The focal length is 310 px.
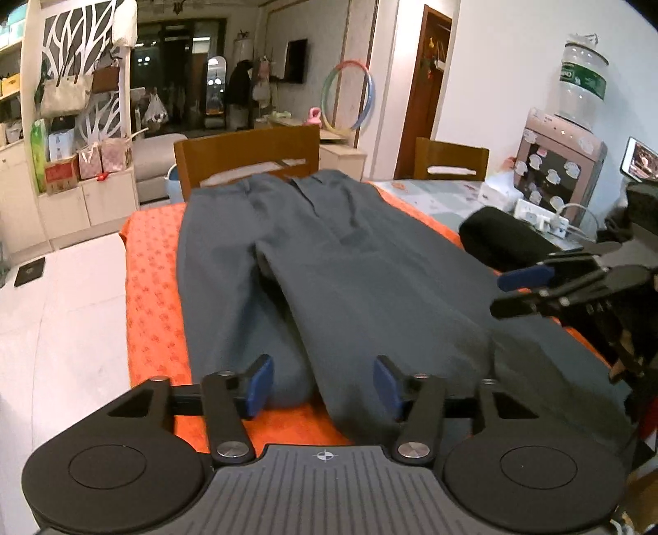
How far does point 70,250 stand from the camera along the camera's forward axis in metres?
1.646

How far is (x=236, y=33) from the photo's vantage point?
11.764 feet

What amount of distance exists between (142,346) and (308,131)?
711 mm

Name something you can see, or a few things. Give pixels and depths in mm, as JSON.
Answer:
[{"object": "grey trousers", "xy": [329, 262], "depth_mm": 377}, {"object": "orange tablecloth", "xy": [152, 287], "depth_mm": 342}, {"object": "wooden chair", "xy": [247, 156], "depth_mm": 700}]

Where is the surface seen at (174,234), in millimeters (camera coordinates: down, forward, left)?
(-82, 447, 239)

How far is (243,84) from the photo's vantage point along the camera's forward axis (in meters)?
4.014

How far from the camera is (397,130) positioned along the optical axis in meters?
2.852

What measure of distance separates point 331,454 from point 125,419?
52 mm

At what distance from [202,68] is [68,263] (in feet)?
12.620

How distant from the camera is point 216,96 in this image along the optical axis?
4.088 metres

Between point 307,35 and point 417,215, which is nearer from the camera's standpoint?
point 417,215

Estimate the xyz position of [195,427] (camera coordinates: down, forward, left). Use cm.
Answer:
(11.4, 21.4, 10.4)

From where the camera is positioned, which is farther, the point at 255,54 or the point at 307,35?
the point at 255,54

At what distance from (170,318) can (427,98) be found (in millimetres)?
3606

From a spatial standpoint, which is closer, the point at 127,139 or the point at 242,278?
the point at 242,278

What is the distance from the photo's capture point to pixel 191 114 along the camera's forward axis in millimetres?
3967

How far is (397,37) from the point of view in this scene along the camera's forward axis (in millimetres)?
2101

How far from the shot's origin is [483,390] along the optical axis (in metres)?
0.080
